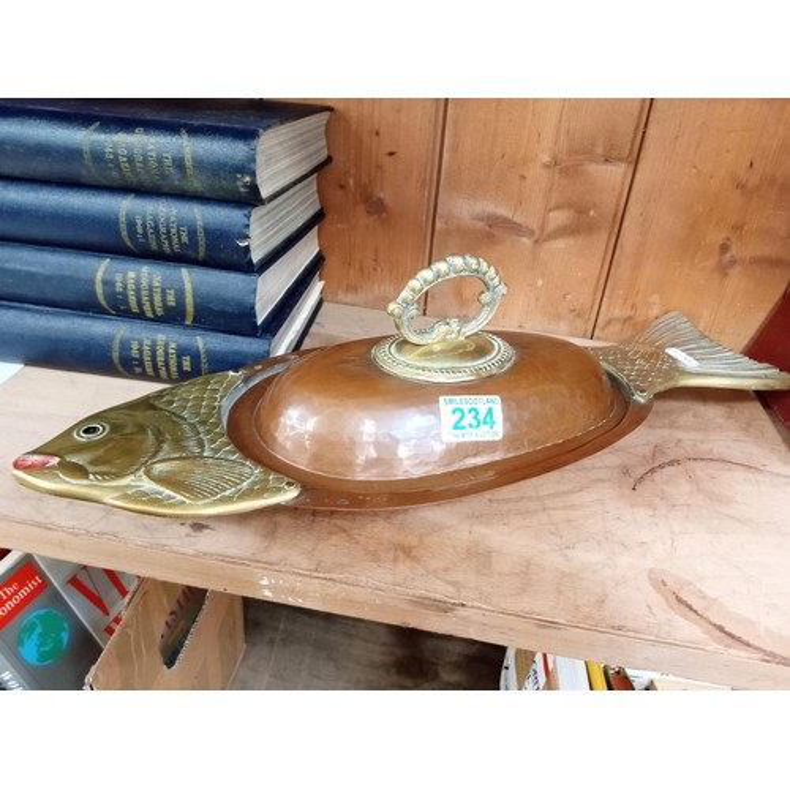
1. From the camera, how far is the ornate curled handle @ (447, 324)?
60.6 cm.
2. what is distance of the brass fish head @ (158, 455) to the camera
I'd estimate 55.7 cm.
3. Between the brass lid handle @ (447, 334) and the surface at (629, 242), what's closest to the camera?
The brass lid handle @ (447, 334), it seems.
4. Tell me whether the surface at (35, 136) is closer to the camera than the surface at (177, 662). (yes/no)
Yes
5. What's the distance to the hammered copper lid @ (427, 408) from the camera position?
Maybe 57.6 cm.
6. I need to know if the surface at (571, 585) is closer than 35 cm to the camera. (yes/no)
No
